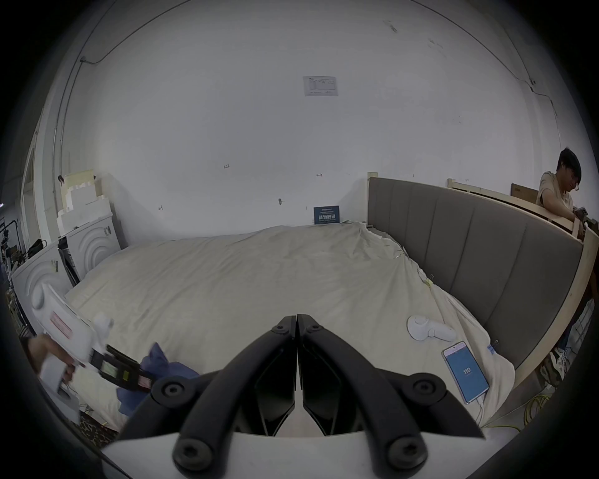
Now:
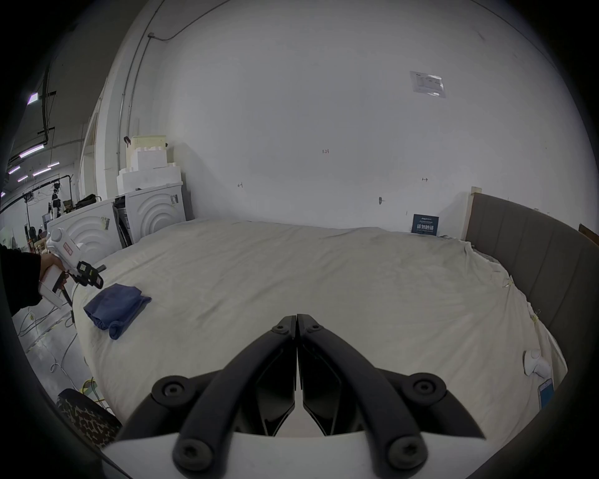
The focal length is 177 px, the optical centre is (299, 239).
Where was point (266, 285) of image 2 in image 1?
[178, 292]
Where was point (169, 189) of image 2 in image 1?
[101, 222]
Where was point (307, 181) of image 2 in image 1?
[214, 195]
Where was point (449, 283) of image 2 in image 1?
[329, 265]
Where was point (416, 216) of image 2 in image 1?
[316, 209]
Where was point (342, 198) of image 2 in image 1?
[246, 205]
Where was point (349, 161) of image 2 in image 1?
[247, 171]
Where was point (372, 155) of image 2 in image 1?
[267, 162]
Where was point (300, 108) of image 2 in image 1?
[202, 129]
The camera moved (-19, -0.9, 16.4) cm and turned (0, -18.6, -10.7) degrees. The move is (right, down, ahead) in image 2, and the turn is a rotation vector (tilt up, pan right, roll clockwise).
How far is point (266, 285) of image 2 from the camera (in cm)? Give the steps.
Same point in image 1: (178, 292)
Lens distortion: too large to triangulate
Depth ≈ 50.7 cm
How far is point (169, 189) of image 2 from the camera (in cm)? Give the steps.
Same point in image 1: (101, 222)
Lens distortion: too large to triangulate
Depth ≈ 119.1 cm
